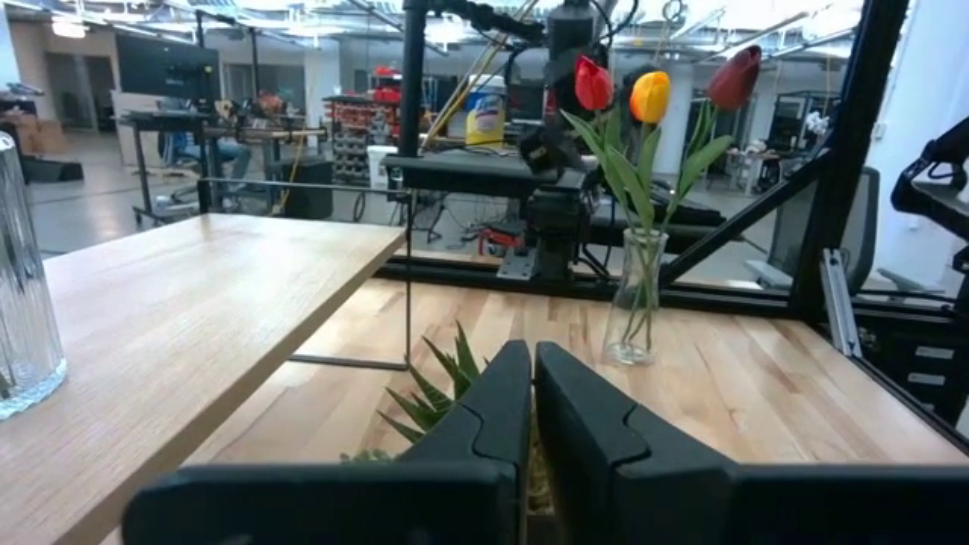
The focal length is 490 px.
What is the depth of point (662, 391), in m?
0.512
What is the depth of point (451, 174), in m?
1.117
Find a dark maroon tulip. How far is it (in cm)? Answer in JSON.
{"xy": [735, 77], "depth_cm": 40.0}
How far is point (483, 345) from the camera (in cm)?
60.1
